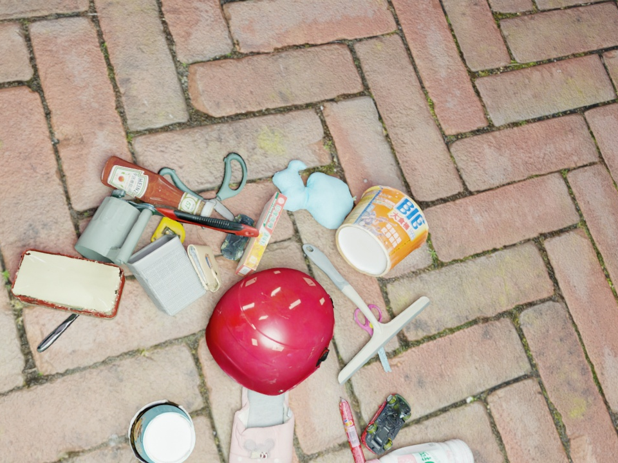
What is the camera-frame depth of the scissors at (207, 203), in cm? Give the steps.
Edge pixels: (158, 172), (247, 172)
Actual size parallel to the image plane ≈ 17.1 cm
Size in pixels = 247 - 158 = 89 px
Focal length ≈ 590 px
Distance from the camera = focal length · actual size / size in pixels = 590 · 17.1 / 89 = 113.4 cm
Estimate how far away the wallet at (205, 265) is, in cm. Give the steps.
Edge pixels: (191, 244), (214, 292)
Actual size parallel to the image plane ≈ 9.4 cm
Size in pixels = √((214 - 191)² + (292 - 244)²) = 53 px
Distance from the camera = focal length · actual size / size in pixels = 590 · 9.4 / 53 = 104.6 cm
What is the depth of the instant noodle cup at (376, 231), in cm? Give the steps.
Edge pixels: (348, 264), (413, 199)
Actual size parallel to the image plane ≈ 17.1 cm
Size in pixels = √((413 - 348)² + (264 - 199)²) = 92 px
Distance from the camera = focal length · actual size / size in pixels = 590 · 17.1 / 92 = 109.7 cm
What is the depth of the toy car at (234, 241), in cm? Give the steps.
Edge pixels: (248, 216), (227, 258)
Actual size parallel to the image plane ≈ 8.9 cm
Size in pixels = √((248 - 227)² + (258 - 216)²) = 47 px
Distance from the camera = focal length · actual size / size in pixels = 590 · 8.9 / 47 = 111.7 cm
